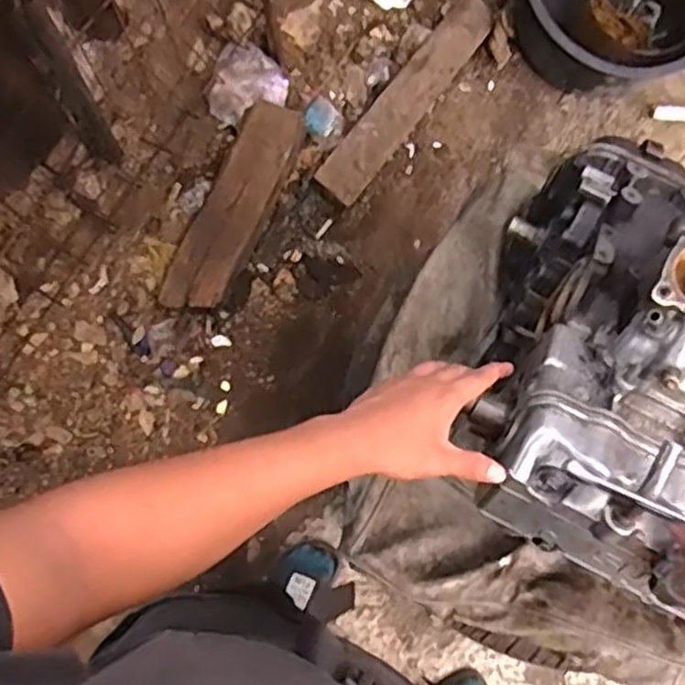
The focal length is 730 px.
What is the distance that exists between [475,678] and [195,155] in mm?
1090

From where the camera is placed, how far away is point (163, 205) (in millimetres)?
1421

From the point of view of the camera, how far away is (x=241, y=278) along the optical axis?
1.43 m

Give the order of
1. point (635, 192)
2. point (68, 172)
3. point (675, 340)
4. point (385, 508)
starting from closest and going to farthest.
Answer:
point (675, 340), point (635, 192), point (385, 508), point (68, 172)

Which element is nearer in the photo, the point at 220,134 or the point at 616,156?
the point at 616,156

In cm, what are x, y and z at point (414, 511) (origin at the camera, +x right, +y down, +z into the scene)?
(7.7, 18.1, 78.6)

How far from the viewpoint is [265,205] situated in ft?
4.58

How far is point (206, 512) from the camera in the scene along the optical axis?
0.44 m

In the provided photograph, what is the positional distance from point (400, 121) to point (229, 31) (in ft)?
1.25

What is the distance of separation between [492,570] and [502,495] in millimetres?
211

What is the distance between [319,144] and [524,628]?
1.02 m

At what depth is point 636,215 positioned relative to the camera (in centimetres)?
72.7

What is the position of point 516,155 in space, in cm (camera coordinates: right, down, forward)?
(21.9, -23.5, 92.3)

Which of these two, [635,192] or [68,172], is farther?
[68,172]

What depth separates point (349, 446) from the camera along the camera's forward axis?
515 millimetres

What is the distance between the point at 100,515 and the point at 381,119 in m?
1.24

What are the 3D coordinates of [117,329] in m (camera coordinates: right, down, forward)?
(-0.426, -0.025, 1.389)

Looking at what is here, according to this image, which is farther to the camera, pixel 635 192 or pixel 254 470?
pixel 635 192

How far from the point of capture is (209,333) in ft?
4.62

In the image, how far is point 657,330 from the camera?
564 mm

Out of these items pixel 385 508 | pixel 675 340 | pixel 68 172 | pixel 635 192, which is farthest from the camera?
pixel 68 172

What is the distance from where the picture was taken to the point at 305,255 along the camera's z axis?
1476mm

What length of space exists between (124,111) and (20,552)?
115.8 centimetres
